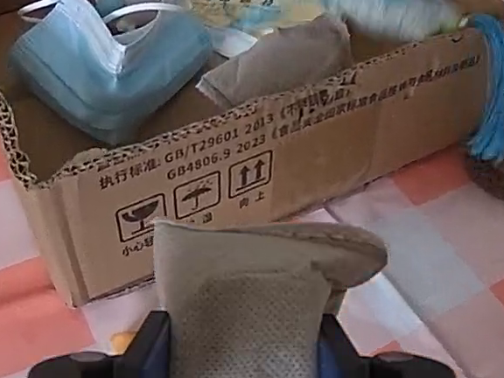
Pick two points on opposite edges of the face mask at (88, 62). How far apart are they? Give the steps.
Actual span ≈ 6.9 cm
Endpoints: (47, 104), (146, 4)
Apparent span = √((146 − 47)² + (104 − 4)²) = 141 px
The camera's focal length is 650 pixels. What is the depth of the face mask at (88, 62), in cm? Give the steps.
Distance from the camera = focal length × actual span / apparent span = 650 × 6.9 / 141 = 31.8 cm
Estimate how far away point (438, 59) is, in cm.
27.9
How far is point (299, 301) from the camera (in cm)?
13.9
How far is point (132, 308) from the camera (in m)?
0.267
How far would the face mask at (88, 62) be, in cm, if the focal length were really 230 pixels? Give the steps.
Distance from the camera = focal length × actual span / apparent span = 230 × 6.9 / 141 = 11.3 cm
